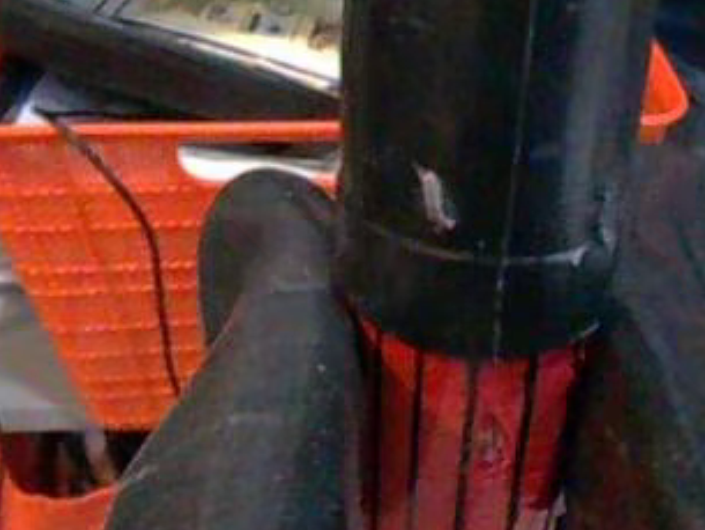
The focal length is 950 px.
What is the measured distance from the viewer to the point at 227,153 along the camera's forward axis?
1.193 feet

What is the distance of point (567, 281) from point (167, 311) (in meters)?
0.369

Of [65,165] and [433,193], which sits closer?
[433,193]

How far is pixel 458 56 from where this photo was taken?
0.063 metres

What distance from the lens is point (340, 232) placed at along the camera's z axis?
3.05 inches

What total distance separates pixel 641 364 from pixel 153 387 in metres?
0.428

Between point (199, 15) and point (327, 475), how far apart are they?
376mm

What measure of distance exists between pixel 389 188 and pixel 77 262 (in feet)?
1.155

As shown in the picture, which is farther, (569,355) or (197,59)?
(197,59)

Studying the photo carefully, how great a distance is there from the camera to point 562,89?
6.3cm

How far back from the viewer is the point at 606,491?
7.2 centimetres

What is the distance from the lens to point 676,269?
79 mm

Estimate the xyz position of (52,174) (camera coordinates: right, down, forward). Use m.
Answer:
(-0.114, -0.035, 0.362)

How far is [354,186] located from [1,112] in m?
0.357

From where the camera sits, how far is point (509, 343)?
2.86 inches

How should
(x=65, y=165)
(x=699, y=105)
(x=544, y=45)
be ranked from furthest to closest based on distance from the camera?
1. (x=699, y=105)
2. (x=65, y=165)
3. (x=544, y=45)

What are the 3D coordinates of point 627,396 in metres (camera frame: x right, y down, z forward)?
(0.020, 0.010, 0.070)

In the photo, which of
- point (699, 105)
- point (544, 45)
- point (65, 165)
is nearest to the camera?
point (544, 45)

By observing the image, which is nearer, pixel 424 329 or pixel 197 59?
pixel 424 329

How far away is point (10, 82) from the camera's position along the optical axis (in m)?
0.405

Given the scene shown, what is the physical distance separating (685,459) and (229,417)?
3.1 cm

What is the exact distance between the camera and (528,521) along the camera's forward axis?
3.46 inches

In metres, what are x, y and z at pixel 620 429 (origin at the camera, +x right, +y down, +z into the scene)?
(0.020, 0.012, 0.070)
